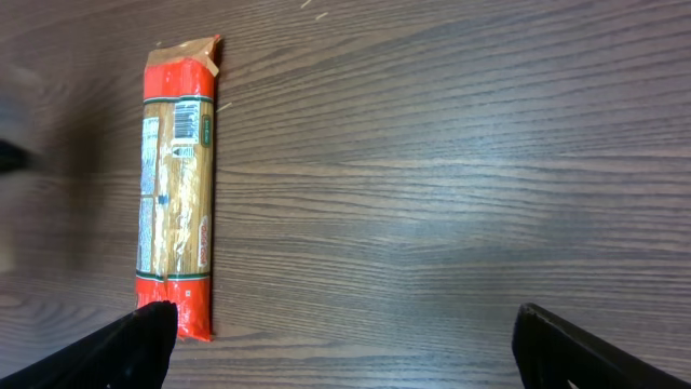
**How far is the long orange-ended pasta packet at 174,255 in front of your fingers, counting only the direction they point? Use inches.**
8.6 in

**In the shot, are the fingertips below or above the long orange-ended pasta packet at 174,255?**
below

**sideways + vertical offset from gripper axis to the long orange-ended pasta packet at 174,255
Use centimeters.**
left 16.9 cm / down 13.0 cm

